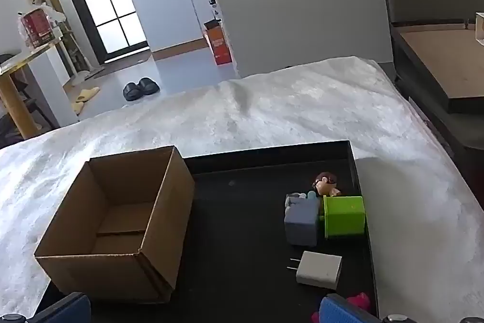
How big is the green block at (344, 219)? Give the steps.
Real size: about 4.7 cm
Edge pixels: (343, 196), (345, 236)
Size in pixels = sqrt((345 - 343)^2 + (236 - 196)^2) = 40 px
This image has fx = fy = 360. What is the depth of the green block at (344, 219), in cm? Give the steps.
Distance from the camera = focal length * real size / size in pixels = 360 * 4.7 / 40 = 42.3 cm
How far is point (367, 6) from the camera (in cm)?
144.0
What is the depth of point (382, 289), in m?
0.34
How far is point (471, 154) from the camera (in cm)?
48.4
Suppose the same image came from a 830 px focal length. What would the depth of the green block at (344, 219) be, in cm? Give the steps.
Distance from the camera = focal length * real size / size in pixels = 830 * 4.7 / 40 = 97.5 cm
